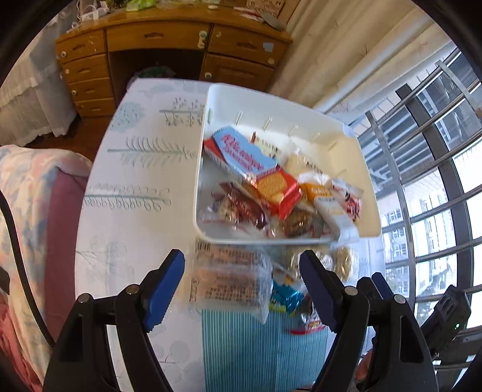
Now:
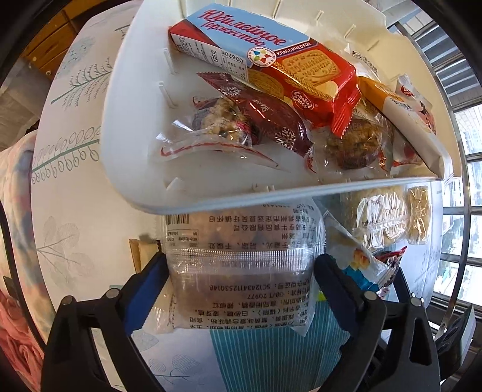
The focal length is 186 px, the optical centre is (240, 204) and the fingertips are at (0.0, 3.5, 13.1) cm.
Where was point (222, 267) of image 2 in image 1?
[222, 268]
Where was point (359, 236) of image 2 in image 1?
[292, 272]
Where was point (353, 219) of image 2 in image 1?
[289, 263]
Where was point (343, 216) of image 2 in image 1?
[283, 261]
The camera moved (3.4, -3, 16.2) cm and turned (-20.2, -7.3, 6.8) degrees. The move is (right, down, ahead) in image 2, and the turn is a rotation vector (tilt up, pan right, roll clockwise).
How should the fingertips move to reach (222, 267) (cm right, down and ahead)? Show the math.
Match in image 1: (222, 268)
Lens distortion: too large to triangulate
Depth ≈ 9.2 cm
Right of the camera = (x - centre x) × depth / focal length = (222 - 240) × 9.2 / 186 = -0.9 cm
Down from the camera = (y - centre y) × depth / focal length = (267 - 204) × 9.2 / 186 = 3.1 cm
Offset = (right, down, depth) - fingertips = (-0.9, 3.1, 9.2) - (0.0, 3.5, 13.1) = (-0.9, -0.4, -3.9) cm
Between the fingers? maybe
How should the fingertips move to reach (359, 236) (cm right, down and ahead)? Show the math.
Match in image 1: (292, 272)
Lens distortion: too large to triangulate
Depth ≈ 11.1 cm
Right of the camera ≈ 8.5 cm
Down from the camera ≈ 2.3 cm
Offset = (right, down, depth) - fingertips = (8.5, 2.3, 11.1) - (0.0, 3.5, 13.1) = (8.5, -1.2, -2.0) cm
Between the fingers? no
